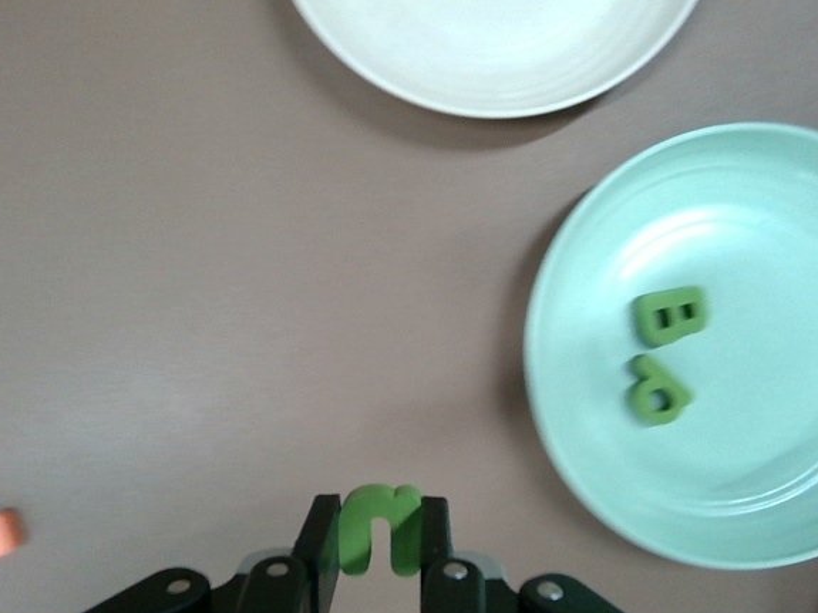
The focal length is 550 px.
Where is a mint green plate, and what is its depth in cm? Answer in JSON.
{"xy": [746, 212], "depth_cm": 25.9}
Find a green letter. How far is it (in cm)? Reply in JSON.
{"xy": [670, 315], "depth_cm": 25.8}
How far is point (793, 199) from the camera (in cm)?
25.5
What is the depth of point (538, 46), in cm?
25.8
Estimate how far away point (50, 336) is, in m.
0.264
